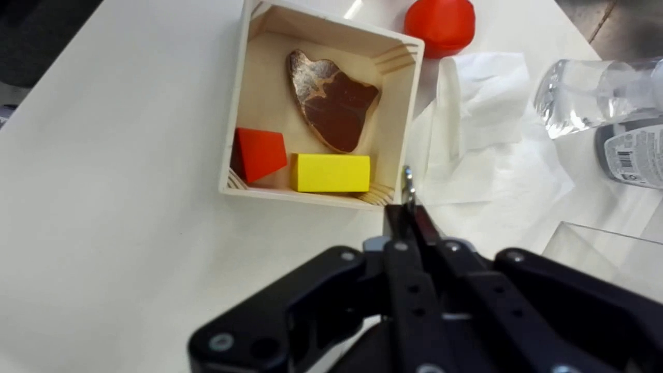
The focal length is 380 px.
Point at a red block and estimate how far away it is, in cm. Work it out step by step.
Pixel: (259, 158)
Edge pixels: (256, 180), (262, 130)
Apparent size = √((262 − 256)² + (180 − 130)²) = 50 px
Actual size ≈ 3.6 cm
Depth = focal length × actual size ÷ apparent size = 380 × 3.6 ÷ 50 = 27.4 cm
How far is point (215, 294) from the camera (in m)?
0.317
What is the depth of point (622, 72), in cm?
32.5
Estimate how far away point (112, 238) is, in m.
0.289
